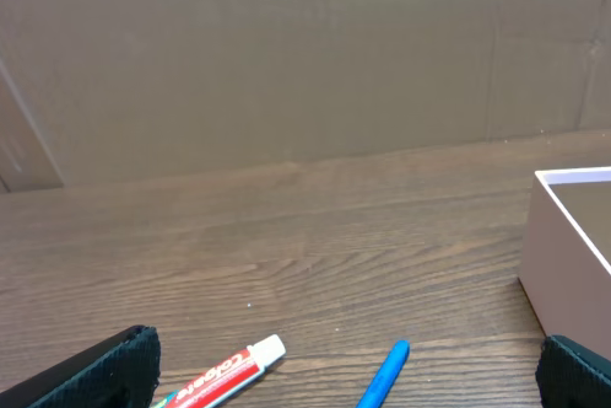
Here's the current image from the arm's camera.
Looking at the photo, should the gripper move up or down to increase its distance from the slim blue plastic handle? Up
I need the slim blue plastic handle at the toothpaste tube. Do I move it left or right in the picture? Left
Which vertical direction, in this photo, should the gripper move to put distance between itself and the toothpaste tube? Up
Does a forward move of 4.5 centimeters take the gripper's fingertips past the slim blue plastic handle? Nope
